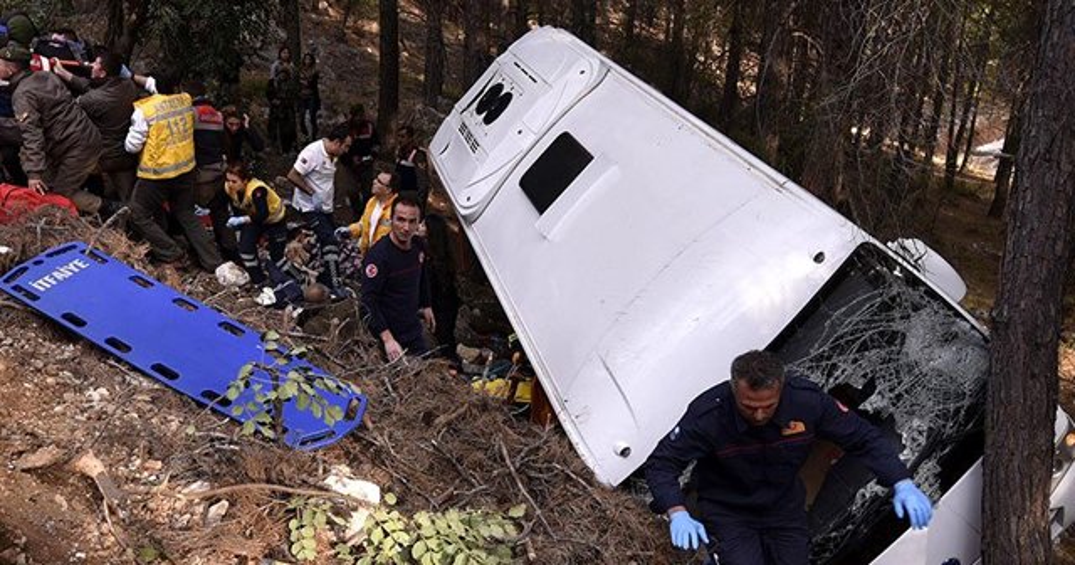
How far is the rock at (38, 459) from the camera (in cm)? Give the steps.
Endpoints: (14, 466), (63, 450)
True size ≈ 18.0 cm
Size in the image = sqrt((63 - 14)^2 + (466 - 450)^2) = 52 px
Focal length ≈ 920 px
Depth = focal length * true size / size in the image = 920 * 18.0 / 52 = 318.5 cm
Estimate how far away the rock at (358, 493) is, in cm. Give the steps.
Endpoints: (321, 482), (371, 512)
True size ≈ 22.3 cm
Size in the image = sqrt((371 - 321)^2 + (512 - 482)^2) = 58 px
Depth = focal length * true size / size in the image = 920 * 22.3 / 58 = 353.7 cm
